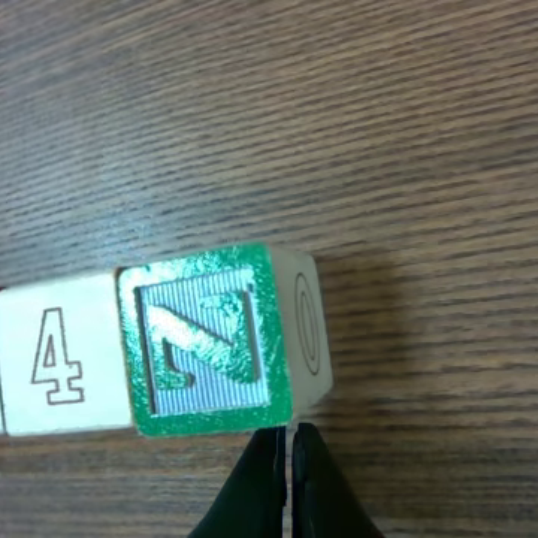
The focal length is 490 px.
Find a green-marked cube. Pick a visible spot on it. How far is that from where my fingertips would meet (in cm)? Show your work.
Where the fingertips would meet: at (287, 445), depth ~ 9.5 cm
Green-marked cube: at (221, 307), depth ~ 8.2 cm
Ahead = object depth - fingertip depth = 8.2 - 9.5 = -1.3 cm
Right of the fingertips ~ -1.1 cm
Down from the fingertips ~ -2.8 cm
Straight-line distance = sqrt(ahead**2 + right**2 + down**2) = sqrt((-1.3)**2 + (-1.1)**2 + (-2.8)**2) = 3.3 cm
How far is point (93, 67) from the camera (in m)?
0.129
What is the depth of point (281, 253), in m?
0.087
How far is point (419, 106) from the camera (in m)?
0.103
